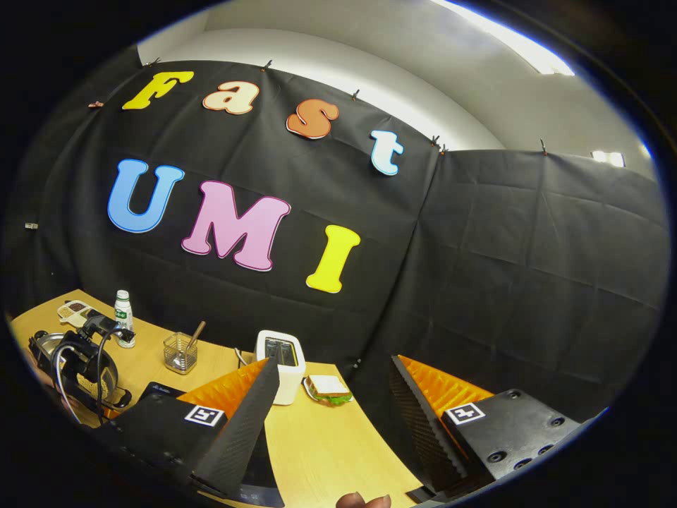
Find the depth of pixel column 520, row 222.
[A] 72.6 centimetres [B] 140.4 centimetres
[A] 72.6 centimetres
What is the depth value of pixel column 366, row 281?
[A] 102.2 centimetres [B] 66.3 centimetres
[A] 102.2 centimetres
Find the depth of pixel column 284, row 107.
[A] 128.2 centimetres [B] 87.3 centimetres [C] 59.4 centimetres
[B] 87.3 centimetres
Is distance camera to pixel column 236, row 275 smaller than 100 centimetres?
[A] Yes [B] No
[A] Yes
